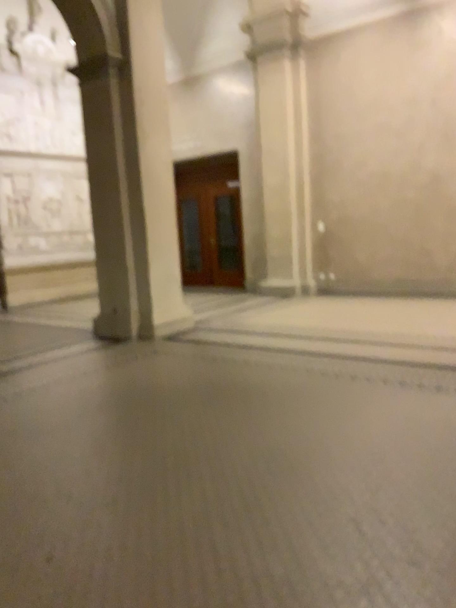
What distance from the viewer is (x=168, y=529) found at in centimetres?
203

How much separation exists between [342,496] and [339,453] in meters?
0.42

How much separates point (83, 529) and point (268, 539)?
747 millimetres

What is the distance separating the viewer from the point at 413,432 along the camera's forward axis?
9.23ft

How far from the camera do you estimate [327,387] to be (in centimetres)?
368

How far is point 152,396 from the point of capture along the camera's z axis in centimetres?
371

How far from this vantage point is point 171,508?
7.17 ft

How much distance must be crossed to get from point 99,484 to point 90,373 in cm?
213

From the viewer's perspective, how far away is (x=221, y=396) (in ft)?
11.9

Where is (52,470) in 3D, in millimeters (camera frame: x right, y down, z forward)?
(-893, 883, 2633)

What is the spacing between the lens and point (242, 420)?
3.15 m

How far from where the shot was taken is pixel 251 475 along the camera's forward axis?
8.00 ft

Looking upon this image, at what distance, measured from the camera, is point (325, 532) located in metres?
1.95

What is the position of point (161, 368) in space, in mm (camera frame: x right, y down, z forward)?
(-568, 614, 4469)

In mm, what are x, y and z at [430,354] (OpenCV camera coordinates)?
(1690, 471, 4293)

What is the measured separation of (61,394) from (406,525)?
2.75 m

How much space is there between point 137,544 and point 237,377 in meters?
2.17
